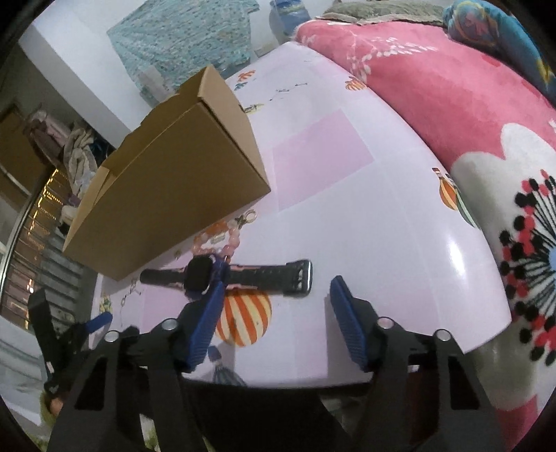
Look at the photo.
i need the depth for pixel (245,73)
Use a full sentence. From the lens, pixel (245,73) is about 503 mm away.
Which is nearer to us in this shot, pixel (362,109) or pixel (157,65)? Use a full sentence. Of pixel (362,109) and pixel (157,65), the lower depth value goes to pixel (362,109).
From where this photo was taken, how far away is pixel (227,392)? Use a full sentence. From the viewpoint of this photo, pixel (227,392) is 131 mm away.
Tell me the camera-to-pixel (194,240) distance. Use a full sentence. From the viewpoint of this photo, pixel (194,240) is 216 mm away.
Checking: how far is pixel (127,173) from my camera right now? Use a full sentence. In this image, the depth of pixel (127,173) is roughly 143 mm.
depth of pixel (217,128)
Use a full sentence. Pixel (217,128) sits 141 mm from the camera.
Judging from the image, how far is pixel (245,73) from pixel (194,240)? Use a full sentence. A string stretched from pixel (245,73) to pixel (194,240) would measure 550 mm.
